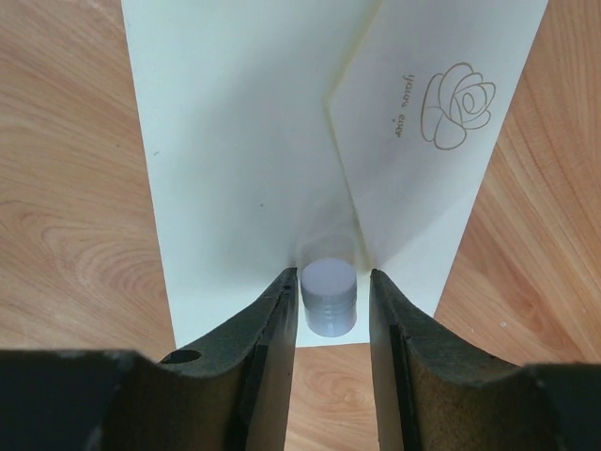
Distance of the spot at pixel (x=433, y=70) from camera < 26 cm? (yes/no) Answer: Yes.
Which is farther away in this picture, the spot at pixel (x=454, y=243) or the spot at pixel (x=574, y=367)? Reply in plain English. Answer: Of the spot at pixel (x=454, y=243) and the spot at pixel (x=574, y=367), the one sitting further away is the spot at pixel (x=454, y=243).
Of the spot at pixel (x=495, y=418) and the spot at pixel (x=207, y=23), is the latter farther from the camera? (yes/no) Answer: Yes.
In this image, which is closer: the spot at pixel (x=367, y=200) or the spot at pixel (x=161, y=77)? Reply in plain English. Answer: Comparing how far the spot at pixel (x=367, y=200) and the spot at pixel (x=161, y=77) are from the camera, the nearer is the spot at pixel (x=161, y=77).
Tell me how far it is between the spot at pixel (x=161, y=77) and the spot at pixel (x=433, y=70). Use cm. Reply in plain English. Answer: The vector from the spot at pixel (x=161, y=77) to the spot at pixel (x=433, y=70) has a length of 7.5 cm.
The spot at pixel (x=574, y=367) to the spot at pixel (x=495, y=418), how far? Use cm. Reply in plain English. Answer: Measured point to point, the spot at pixel (x=574, y=367) and the spot at pixel (x=495, y=418) are 1.1 cm apart.
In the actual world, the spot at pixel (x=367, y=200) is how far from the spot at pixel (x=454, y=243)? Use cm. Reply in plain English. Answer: The distance from the spot at pixel (x=367, y=200) to the spot at pixel (x=454, y=243) is 4.4 cm.
